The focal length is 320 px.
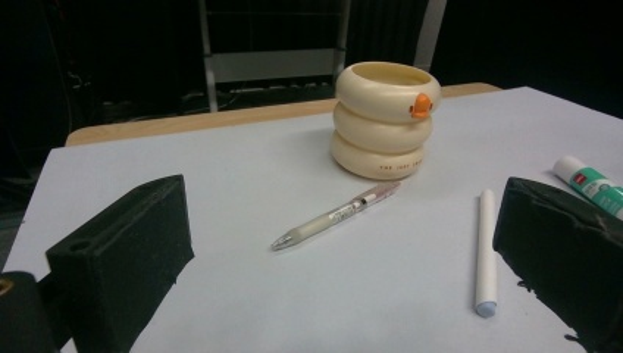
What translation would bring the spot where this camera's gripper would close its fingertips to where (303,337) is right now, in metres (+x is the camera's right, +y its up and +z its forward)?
(-0.015, -0.089, 0.078)

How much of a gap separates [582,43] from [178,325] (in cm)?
119.8

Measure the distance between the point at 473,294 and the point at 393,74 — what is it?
236 mm

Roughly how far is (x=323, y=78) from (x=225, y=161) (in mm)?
1989

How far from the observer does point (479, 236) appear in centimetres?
26.9

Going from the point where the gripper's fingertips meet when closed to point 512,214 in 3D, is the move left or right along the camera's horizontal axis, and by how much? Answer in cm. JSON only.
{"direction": "right", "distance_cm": 4.2}

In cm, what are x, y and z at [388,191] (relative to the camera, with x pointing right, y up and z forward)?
(7.5, -1.4, 31.3)

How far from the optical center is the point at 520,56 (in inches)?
43.03

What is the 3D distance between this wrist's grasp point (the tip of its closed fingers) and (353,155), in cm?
21.3

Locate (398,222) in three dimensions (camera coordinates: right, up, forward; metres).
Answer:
(0.077, -0.040, 0.282)

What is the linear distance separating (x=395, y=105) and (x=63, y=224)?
0.29 meters

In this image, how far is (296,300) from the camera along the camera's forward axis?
0.21 metres

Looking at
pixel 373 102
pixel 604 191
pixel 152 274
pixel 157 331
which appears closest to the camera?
pixel 152 274

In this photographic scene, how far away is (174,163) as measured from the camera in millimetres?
337

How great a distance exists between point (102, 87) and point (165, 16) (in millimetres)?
517

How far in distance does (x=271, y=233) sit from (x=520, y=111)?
496mm

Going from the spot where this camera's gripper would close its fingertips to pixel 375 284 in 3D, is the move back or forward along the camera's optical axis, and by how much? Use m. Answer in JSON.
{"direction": "forward", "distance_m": 0.113}

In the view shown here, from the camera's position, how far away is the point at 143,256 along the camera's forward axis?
68mm

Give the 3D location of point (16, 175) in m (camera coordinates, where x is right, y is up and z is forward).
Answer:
(-1.156, 0.006, 1.242)

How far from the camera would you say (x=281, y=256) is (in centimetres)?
24.3

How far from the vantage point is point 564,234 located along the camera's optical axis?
0.226ft

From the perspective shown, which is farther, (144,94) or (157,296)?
(144,94)

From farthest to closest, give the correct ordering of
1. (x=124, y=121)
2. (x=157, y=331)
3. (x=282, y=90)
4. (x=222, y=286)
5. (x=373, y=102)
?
(x=282, y=90) > (x=124, y=121) > (x=373, y=102) > (x=222, y=286) > (x=157, y=331)

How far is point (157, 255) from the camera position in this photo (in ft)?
0.24

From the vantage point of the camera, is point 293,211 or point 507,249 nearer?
point 507,249

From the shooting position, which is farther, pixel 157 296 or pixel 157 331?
pixel 157 331

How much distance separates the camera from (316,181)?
1.074 ft
